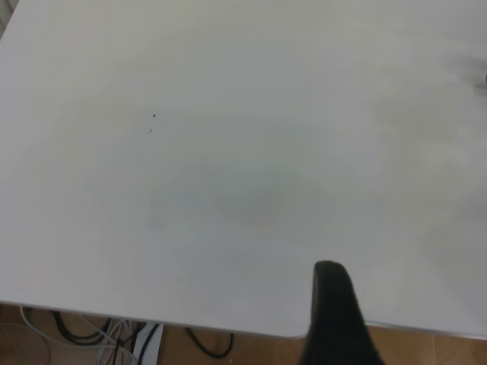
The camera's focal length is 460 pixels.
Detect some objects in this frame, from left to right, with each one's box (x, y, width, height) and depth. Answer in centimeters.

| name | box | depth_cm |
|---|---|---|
| black cable | [52, 311, 59, 35] | 137.9 |
| white cable | [95, 320, 25, 45] | 138.0 |
| white cable | [123, 320, 9, 16] | 137.9 |

